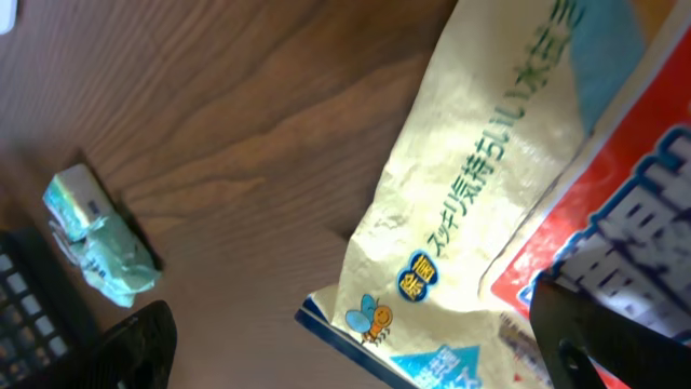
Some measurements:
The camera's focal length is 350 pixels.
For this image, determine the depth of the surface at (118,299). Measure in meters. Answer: 0.339 m.
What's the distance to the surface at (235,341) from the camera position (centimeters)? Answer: About 28.7 cm.
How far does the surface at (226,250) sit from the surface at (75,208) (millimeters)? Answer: Roughly 163 mm in a straight line.
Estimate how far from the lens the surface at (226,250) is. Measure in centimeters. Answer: Depth: 23.6 cm.
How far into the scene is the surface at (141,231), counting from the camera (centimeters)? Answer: Close to 30.5 cm.
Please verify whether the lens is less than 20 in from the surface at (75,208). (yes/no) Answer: yes
